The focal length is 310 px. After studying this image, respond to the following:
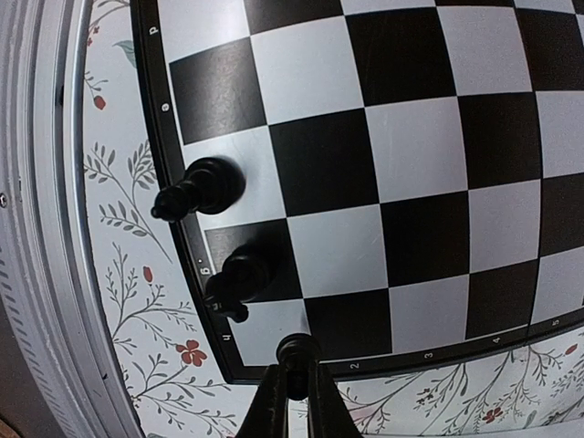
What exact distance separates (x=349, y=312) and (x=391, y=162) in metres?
0.057

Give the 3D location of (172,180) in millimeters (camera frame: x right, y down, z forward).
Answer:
(-45, -13, 108)

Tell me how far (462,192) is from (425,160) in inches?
0.68

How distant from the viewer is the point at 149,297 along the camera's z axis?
145 millimetres

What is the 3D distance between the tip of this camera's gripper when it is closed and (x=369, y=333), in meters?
0.035

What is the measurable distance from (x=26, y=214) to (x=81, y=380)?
132 mm

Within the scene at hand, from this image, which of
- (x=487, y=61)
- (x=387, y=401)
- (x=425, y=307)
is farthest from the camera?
(x=387, y=401)

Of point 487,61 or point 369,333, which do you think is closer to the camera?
point 487,61

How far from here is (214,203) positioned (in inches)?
3.88

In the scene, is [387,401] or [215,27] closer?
[215,27]

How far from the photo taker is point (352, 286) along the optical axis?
10.9 centimetres

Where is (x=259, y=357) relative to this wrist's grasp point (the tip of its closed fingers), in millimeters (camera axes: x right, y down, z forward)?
(-16, 8, 30)

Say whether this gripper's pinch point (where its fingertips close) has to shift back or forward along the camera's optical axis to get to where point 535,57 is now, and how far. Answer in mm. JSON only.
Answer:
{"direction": "back", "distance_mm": 17}

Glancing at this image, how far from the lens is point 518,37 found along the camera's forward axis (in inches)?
3.00

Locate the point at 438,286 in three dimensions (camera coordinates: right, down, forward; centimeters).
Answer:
(5.3, 2.6, 10.4)

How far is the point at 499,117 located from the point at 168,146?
116mm

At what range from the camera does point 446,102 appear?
8.7cm

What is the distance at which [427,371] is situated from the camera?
13.3cm

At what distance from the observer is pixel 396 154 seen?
0.094 metres

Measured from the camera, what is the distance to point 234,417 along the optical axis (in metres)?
0.161

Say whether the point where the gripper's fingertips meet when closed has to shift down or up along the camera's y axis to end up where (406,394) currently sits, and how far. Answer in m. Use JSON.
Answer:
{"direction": "down", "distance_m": 0.042}

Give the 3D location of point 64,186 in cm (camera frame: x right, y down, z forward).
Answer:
(-12.4, -1.6, 13.7)

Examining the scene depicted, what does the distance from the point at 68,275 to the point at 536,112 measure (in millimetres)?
242

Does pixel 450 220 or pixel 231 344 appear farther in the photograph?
pixel 231 344

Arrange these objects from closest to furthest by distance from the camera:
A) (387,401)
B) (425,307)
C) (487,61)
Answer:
(487,61) → (425,307) → (387,401)

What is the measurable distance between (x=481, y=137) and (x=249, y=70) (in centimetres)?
8.0

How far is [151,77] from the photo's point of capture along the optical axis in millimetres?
99
